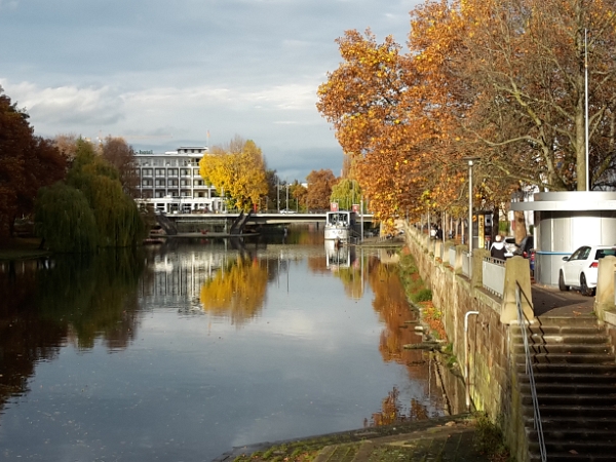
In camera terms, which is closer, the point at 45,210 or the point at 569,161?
the point at 569,161

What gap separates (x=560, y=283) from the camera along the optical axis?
22.9 metres

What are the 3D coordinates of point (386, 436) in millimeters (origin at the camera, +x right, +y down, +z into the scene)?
(1407, 3690, 16555)

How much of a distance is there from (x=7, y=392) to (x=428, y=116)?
21380 millimetres

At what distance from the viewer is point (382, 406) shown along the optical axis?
21126 mm

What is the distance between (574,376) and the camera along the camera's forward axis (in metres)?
13.9

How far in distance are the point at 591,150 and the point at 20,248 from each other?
5066cm

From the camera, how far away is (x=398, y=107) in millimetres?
38479

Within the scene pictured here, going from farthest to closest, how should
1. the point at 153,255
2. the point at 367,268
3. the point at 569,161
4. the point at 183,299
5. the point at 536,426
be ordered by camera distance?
the point at 153,255, the point at 367,268, the point at 183,299, the point at 569,161, the point at 536,426

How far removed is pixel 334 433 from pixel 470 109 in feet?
64.5

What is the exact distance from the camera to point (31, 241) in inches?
3034

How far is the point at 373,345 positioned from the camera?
29.5 metres

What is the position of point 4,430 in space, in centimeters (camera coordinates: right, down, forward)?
(-622, 409, 1874)

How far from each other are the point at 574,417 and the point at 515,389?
106cm

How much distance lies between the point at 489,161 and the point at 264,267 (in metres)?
35.0

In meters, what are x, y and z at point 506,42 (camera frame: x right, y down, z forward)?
(6.38, -6.05, 29.78)

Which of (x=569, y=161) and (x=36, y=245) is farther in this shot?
(x=36, y=245)

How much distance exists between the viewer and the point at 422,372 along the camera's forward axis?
24.6 metres

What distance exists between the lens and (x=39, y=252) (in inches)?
2735

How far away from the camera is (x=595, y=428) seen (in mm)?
12993

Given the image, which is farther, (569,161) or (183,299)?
(183,299)

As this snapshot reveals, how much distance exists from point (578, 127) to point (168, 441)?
1680cm

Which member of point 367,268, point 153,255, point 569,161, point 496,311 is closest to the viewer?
point 496,311
